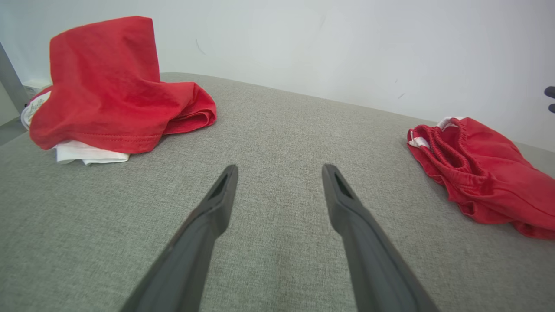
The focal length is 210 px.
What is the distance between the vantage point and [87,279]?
0.12 meters

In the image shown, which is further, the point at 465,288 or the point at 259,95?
the point at 259,95

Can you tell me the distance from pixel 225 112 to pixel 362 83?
39.9 centimetres

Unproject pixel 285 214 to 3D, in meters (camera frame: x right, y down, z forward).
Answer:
(0.009, 0.051, 0.172)

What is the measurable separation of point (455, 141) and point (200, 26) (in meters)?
0.56

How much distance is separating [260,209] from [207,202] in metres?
0.10

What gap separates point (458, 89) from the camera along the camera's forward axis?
0.51 meters

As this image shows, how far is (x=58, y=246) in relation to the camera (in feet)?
0.44

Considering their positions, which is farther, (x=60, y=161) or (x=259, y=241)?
(x=60, y=161)

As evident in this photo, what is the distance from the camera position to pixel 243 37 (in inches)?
19.95

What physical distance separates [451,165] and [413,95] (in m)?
0.39

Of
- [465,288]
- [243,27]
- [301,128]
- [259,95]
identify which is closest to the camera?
[465,288]

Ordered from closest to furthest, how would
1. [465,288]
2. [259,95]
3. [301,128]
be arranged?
[465,288], [301,128], [259,95]

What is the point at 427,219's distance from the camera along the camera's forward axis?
184 millimetres

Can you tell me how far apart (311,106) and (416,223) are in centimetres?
22.3

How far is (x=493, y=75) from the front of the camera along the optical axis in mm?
479

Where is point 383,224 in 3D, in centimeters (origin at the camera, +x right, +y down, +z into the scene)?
(9.1, 6.1, 17.5)

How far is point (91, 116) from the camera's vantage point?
0.18m

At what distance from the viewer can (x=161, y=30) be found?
51.9 centimetres

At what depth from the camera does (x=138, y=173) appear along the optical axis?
0.609 feet

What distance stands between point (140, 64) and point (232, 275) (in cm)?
20.4

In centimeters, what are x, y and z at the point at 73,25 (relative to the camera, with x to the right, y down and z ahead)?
(-54.8, -34.4, 53.5)

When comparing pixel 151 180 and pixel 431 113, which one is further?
pixel 431 113
